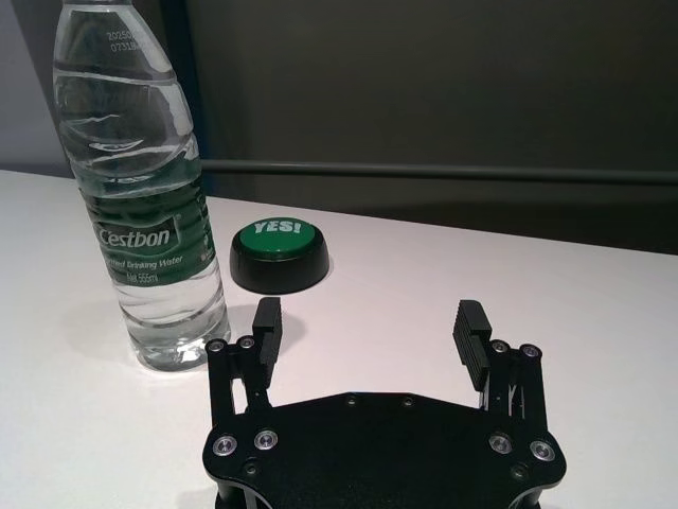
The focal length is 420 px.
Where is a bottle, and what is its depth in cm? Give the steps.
Pixel: (139, 212)
Opposite edges: (82, 197), (200, 165)
Span in pixels = sqrt((200 - 82)**2 + (197 - 165)**2) = 122 px
True span ~ 6.0 cm
Distance = focal length * true span / span in pixels = 420 * 6.0 / 122 = 20.7 cm
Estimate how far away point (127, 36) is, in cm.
18.2
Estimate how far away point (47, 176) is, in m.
0.58
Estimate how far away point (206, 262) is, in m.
0.25
